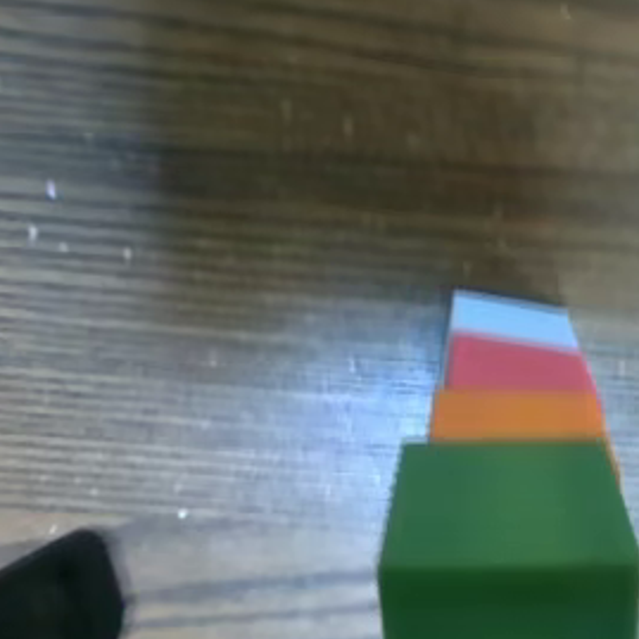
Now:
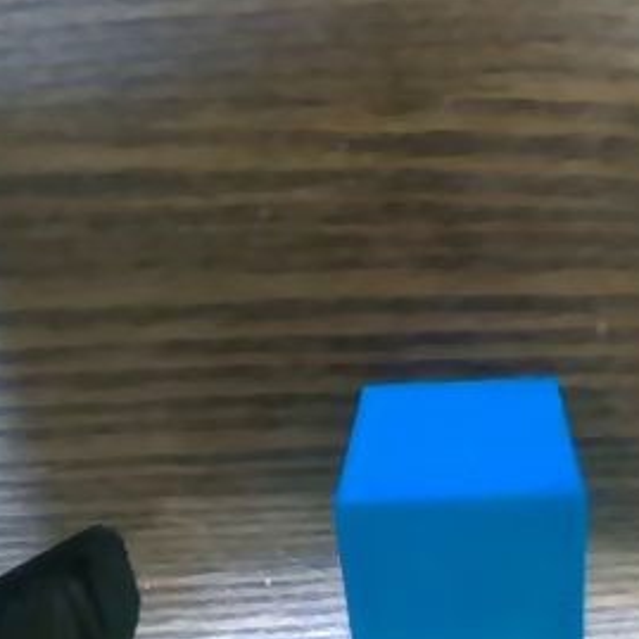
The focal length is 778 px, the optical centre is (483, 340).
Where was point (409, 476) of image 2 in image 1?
out of view
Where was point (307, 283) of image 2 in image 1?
out of view
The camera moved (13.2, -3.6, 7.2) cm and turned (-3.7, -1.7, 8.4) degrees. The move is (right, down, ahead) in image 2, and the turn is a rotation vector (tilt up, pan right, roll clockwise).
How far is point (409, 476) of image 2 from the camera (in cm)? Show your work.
In image 1: out of view, so can't triangulate
Depth: about 8.1 cm
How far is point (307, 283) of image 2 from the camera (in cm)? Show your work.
In image 1: out of view, so can't triangulate
Depth: about 9.6 cm
